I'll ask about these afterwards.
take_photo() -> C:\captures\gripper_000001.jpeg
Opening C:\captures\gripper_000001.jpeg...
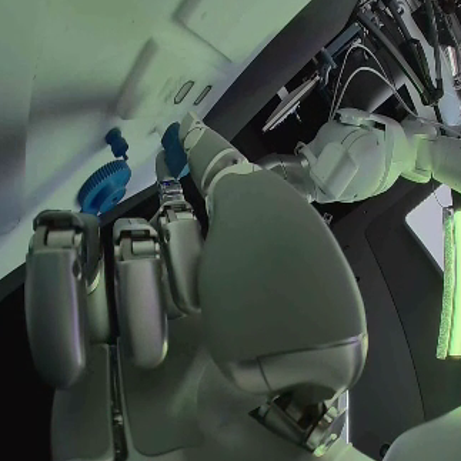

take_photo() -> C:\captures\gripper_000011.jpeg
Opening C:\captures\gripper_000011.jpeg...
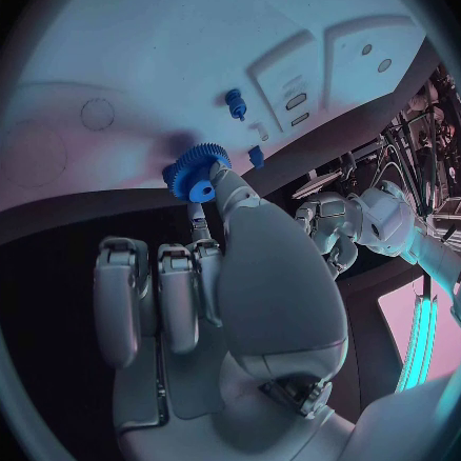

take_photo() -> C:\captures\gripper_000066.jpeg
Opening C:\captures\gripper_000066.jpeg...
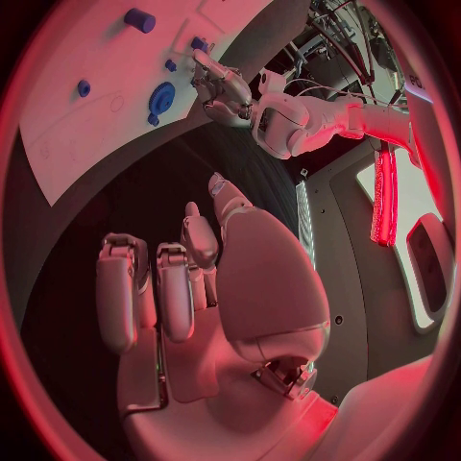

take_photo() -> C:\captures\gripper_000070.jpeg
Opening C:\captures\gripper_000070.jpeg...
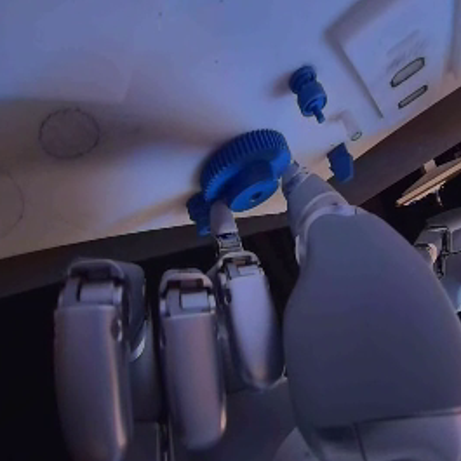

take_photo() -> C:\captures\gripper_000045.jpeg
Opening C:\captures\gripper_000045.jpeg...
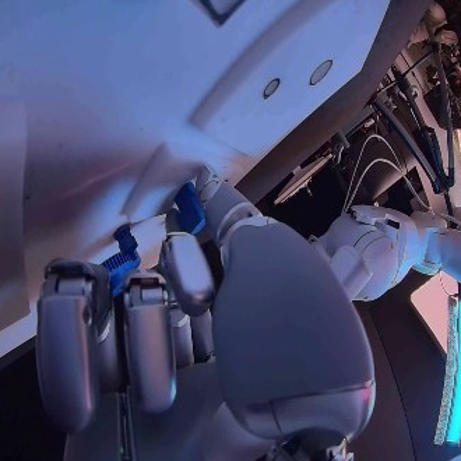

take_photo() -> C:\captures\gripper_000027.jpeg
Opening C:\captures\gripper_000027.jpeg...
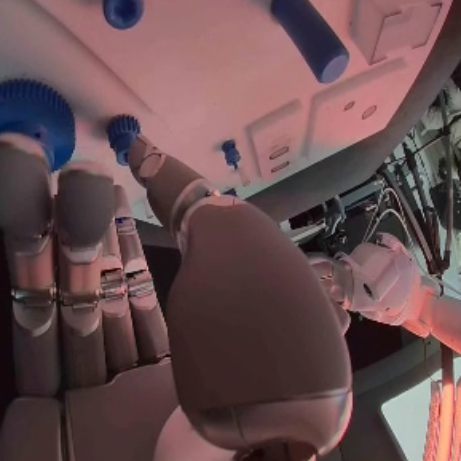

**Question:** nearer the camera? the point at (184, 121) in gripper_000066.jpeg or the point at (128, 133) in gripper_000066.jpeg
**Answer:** point at (128, 133) in gripper_000066.jpeg

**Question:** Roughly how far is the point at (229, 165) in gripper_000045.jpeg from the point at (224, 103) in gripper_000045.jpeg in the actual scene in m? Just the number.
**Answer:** 0.080

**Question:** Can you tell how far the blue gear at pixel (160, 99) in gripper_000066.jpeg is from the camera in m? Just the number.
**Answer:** 0.185

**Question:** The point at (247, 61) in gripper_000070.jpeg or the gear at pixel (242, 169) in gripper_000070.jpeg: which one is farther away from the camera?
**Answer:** gear at pixel (242, 169) in gripper_000070.jpeg

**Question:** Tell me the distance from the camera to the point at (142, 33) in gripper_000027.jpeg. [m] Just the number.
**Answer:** 0.075

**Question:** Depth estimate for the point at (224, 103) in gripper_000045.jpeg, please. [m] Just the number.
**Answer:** 0.089

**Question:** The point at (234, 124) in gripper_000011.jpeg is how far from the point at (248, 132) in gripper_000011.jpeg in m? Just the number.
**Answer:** 0.030

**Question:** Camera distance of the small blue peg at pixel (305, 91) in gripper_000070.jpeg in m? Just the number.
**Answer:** 0.098

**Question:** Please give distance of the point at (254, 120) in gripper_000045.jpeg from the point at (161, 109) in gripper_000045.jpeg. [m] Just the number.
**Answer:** 0.071

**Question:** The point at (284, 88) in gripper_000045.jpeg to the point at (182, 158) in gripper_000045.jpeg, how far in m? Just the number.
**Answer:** 0.075

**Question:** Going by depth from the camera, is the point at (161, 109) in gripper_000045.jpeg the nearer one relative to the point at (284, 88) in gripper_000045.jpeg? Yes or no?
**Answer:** yes

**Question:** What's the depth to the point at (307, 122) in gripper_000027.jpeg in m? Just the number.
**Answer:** 0.212

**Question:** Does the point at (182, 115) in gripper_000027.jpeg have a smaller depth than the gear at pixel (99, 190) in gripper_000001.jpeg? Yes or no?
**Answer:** yes

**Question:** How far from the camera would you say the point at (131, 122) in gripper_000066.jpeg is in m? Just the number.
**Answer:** 0.177

